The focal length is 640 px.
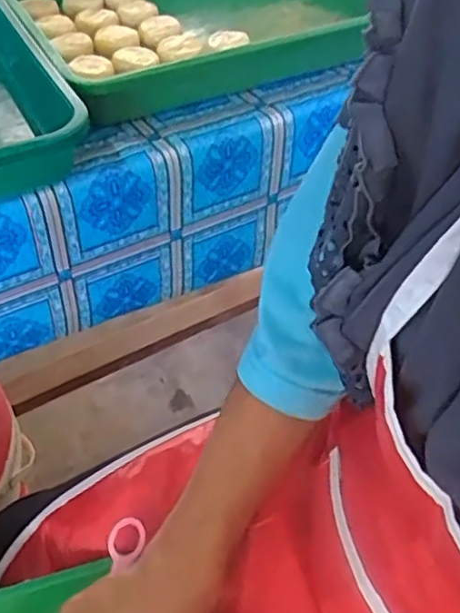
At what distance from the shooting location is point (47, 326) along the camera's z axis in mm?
495

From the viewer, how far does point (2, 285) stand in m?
0.44

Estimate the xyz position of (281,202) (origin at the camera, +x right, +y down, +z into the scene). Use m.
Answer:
(0.044, -0.090, 0.555)

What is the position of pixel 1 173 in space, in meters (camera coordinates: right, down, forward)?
(-0.138, -0.080, 0.383)

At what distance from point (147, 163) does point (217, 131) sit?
0.06 metres

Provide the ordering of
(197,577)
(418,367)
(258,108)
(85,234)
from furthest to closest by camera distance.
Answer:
(258,108) → (85,234) → (197,577) → (418,367)

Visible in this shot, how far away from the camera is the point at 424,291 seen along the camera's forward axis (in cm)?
26.2

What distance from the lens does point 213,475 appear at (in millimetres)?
421

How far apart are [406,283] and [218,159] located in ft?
0.84

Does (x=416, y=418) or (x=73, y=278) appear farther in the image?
(x=73, y=278)

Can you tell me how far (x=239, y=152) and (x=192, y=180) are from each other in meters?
0.04

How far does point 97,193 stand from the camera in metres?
0.44

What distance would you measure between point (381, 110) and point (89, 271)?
0.898 feet

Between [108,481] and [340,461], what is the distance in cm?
21.1

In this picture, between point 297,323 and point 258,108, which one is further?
point 258,108

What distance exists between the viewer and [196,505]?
41.4cm

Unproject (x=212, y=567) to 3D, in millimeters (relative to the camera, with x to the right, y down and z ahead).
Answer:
(-11, 162, 397)

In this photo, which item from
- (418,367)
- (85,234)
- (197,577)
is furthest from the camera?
(85,234)

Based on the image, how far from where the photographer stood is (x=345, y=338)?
316mm

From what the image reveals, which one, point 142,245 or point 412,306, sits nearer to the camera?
point 412,306

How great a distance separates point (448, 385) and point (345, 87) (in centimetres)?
34.9

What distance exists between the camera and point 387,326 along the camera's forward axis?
285 millimetres

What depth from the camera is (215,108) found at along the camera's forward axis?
1.660 ft
